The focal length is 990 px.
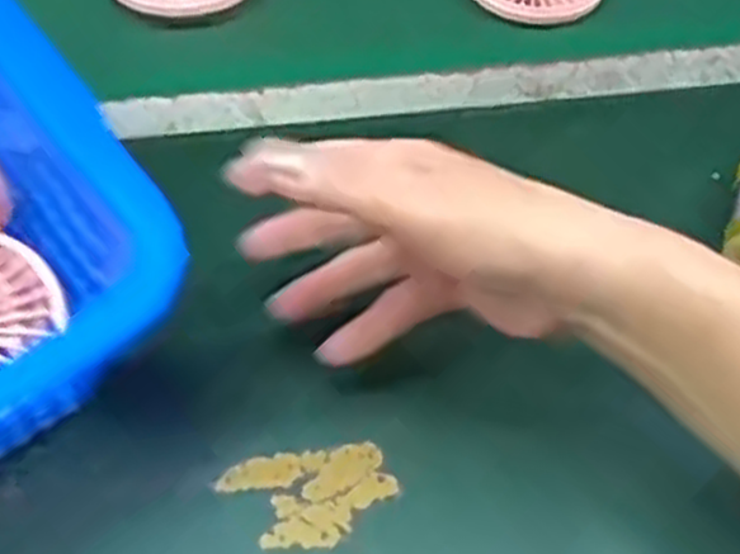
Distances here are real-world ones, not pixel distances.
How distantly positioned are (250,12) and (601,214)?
32.2 cm

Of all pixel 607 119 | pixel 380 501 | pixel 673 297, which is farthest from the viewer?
pixel 607 119

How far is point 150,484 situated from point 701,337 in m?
0.222

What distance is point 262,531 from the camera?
0.393 meters

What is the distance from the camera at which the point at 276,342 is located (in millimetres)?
429

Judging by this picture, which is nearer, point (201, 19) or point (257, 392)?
point (257, 392)

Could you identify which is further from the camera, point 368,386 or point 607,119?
point 607,119

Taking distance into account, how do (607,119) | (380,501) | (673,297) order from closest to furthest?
1. (673,297)
2. (380,501)
3. (607,119)

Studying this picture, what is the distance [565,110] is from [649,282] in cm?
19.2

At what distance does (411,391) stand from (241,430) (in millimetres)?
72

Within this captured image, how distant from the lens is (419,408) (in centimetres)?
41.6

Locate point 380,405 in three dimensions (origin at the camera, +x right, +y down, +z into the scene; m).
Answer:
(0.004, 0.053, 0.416)

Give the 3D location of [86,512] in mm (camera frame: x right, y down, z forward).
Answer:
(-112, 93, 398)

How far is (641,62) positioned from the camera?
54.3 cm

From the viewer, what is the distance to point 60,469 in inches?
15.97

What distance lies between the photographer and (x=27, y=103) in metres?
0.382

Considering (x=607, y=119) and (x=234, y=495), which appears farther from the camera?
(x=607, y=119)

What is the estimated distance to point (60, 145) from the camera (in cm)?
37.4

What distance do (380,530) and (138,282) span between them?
137 mm

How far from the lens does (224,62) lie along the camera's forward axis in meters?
0.585

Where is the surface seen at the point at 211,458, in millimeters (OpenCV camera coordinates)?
(-65, 74, 410)

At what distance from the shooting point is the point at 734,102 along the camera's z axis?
52.8cm
